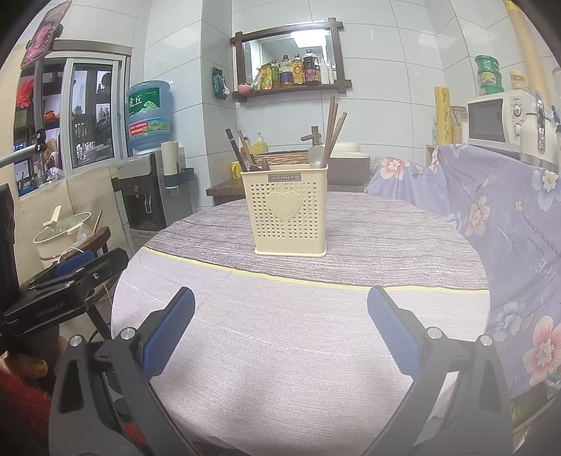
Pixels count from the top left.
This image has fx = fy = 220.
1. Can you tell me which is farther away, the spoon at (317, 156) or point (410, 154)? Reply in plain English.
Probably point (410, 154).
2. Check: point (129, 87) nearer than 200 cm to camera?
Yes.
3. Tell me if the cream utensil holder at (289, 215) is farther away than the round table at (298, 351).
Yes.
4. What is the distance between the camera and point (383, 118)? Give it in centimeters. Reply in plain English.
Estimated at 112.1 cm.
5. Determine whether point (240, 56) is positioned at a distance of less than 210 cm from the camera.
Yes.
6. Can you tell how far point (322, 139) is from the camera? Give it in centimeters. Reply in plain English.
It's about 127.3 cm away.
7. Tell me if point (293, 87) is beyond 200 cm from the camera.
No.
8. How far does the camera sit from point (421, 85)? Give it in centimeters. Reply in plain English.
I'd say 94.2 cm.
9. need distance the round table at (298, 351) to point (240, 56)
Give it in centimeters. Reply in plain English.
About 164.7 cm, straight-line.
